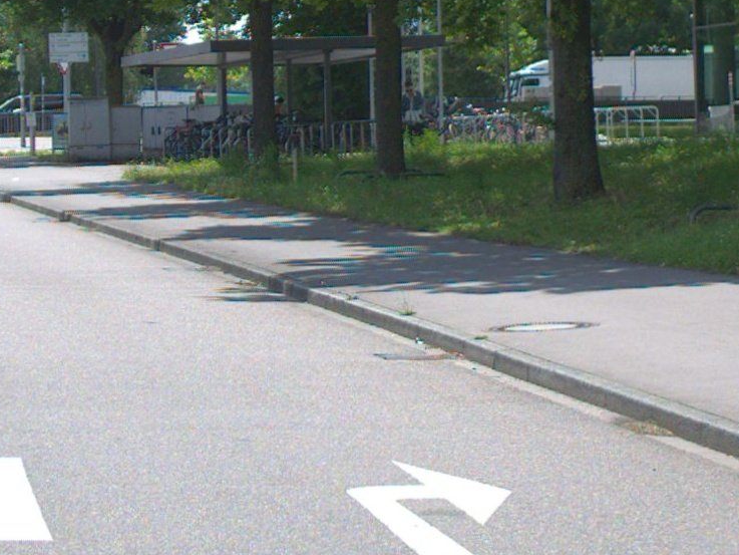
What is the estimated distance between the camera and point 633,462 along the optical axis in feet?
51.9

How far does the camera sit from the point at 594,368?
20.0 meters

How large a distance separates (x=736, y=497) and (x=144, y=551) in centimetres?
326

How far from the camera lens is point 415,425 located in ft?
57.1

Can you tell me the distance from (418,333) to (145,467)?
993cm

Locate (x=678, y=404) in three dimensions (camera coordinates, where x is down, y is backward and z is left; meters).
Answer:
(0.64, -17.66, -1.57)

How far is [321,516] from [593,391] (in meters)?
6.08

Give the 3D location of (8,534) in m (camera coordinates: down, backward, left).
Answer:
(0.93, -12.56, 1.32)

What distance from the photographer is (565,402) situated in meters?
19.1

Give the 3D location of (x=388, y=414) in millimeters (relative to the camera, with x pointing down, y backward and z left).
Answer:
(714, -18060, -98)

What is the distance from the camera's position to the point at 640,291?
26608mm

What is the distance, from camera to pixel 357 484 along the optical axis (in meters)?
14.6

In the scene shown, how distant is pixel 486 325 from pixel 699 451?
7528 mm

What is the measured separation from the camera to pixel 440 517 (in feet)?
44.0

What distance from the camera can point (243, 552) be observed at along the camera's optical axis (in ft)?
40.1

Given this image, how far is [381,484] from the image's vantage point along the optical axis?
14534 mm
